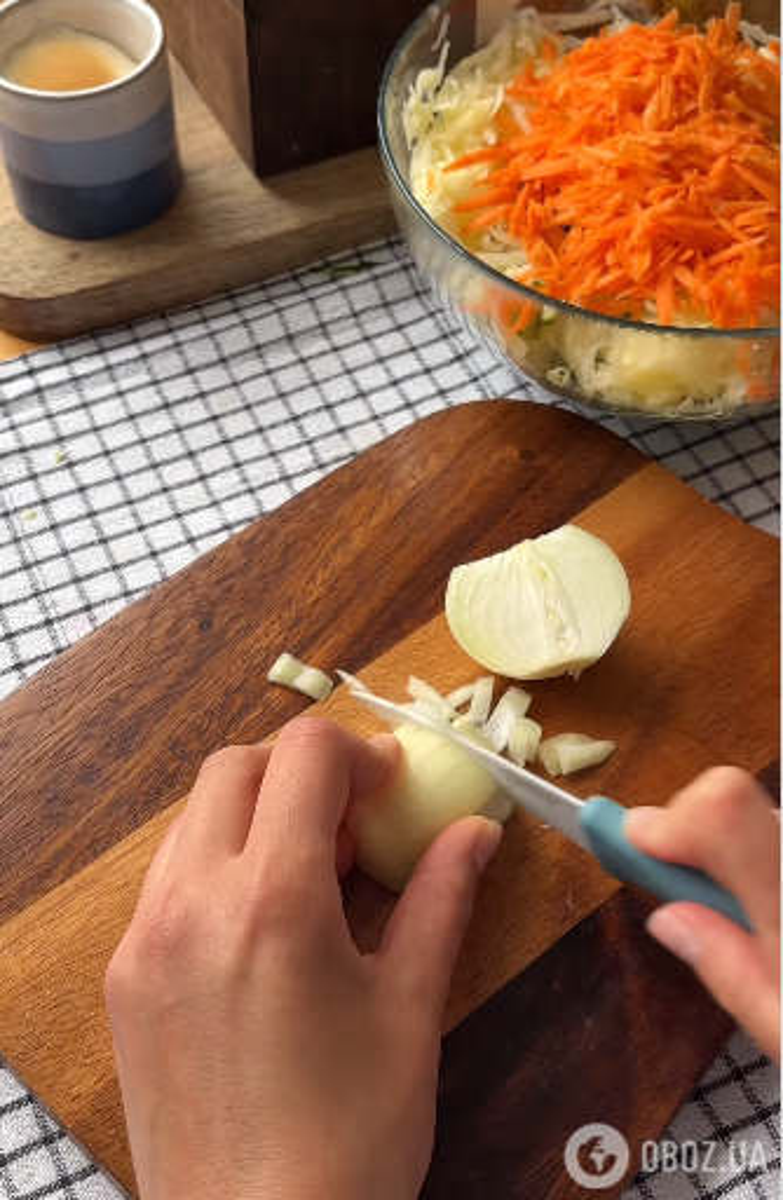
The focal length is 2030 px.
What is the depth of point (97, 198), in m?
0.958
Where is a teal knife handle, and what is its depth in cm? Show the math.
Pixel: (650, 868)
Edges: (580, 816), (751, 929)
Span in pixels = sqrt((751 - 580)^2 + (929 - 816)^2) = 205 px
Physical span: about 6.3 cm
Depth = focal length * physical span / span in pixels = 2030 * 6.3 / 205 = 62.4 cm
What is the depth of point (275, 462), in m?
0.913
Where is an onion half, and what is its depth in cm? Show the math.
Pixel: (540, 605)
Edges: (451, 629), (627, 582)
Span in pixels = sqrt((627 - 451)^2 + (629 - 582)^2) = 182 px
Physical span: about 7.0 cm
Depth = focal length * physical span / span in pixels = 2030 * 7.0 / 182 = 78.1 cm
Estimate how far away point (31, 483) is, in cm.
90.3
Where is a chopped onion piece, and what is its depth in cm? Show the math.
Pixel: (573, 753)
Edges: (540, 758), (613, 748)
Span in pixels = sqrt((613 - 540)^2 + (758 - 748)^2) = 74 px
Physical span: about 2.7 cm
Depth = focal length * physical span / span in pixels = 2030 * 2.7 / 74 = 74.1 cm
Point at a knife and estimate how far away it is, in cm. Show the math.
Pixel: (577, 821)
Edges: (352, 680), (751, 929)
Span in pixels = sqrt((751 - 352)^2 + (929 - 680)^2) = 470 px
Physical span: about 14.5 cm
Depth = focal length * physical span / span in pixels = 2030 * 14.5 / 470 = 62.6 cm
